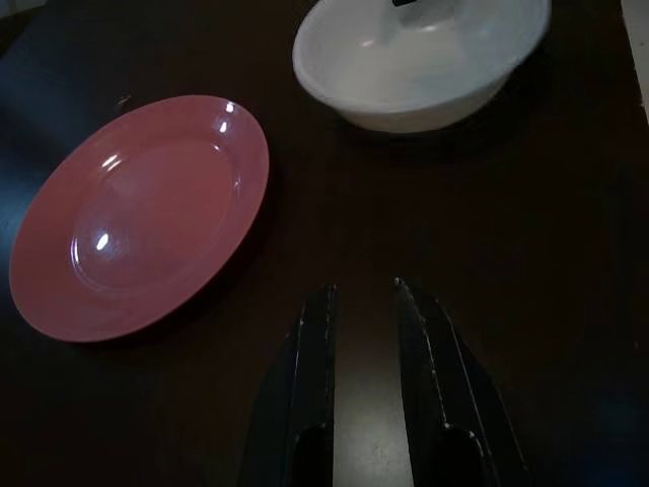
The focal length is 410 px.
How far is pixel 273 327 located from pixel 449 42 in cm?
23.5

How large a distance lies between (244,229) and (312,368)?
0.595 feet

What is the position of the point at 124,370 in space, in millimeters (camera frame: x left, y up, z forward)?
(118, -75, 235)

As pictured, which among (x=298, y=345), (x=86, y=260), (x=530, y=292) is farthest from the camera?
(x=86, y=260)

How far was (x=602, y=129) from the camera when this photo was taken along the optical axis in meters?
0.24

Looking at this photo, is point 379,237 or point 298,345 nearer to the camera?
point 298,345

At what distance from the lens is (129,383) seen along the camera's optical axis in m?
0.23

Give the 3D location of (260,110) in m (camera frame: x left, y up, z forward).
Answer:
(0.056, 0.104, 0.331)

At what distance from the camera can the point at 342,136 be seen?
290 mm

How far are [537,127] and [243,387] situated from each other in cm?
22.9

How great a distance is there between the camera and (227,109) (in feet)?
1.01

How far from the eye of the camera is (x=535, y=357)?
18.6 centimetres

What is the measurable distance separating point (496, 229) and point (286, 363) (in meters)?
0.18

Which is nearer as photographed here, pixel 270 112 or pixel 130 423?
pixel 130 423

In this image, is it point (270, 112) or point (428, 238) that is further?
point (270, 112)

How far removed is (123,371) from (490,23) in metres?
0.31

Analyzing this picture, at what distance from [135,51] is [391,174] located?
351 mm

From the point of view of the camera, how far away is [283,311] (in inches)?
9.07

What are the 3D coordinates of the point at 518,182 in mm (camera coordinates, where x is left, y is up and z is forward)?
(-108, 33, 237)

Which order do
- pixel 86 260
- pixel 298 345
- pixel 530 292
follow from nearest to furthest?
1. pixel 298 345
2. pixel 530 292
3. pixel 86 260

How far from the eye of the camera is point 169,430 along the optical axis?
8.38 inches

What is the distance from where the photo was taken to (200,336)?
23.4 centimetres

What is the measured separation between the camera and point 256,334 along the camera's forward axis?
0.23m
